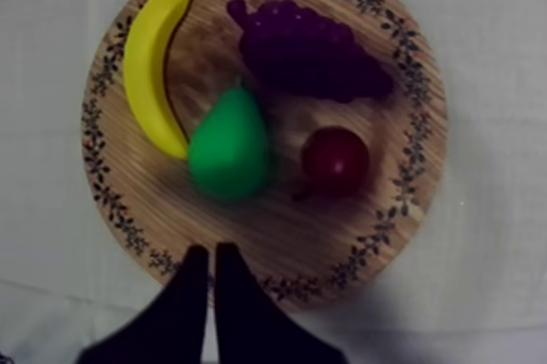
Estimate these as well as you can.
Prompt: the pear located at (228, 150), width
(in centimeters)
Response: Roughly 5.7 cm

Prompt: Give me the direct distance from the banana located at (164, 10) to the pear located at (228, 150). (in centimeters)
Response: Roughly 12.6 cm

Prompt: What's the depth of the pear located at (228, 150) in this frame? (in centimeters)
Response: Roughly 27.7 cm

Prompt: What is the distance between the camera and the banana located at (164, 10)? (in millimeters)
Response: Roughly 307 mm

